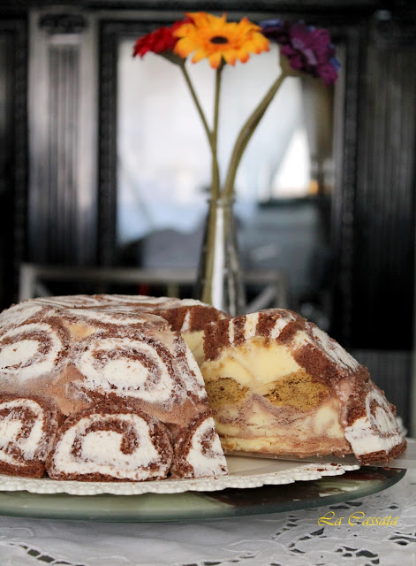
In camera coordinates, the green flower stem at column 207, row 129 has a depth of 111 cm.
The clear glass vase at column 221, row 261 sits 110 cm from the camera.
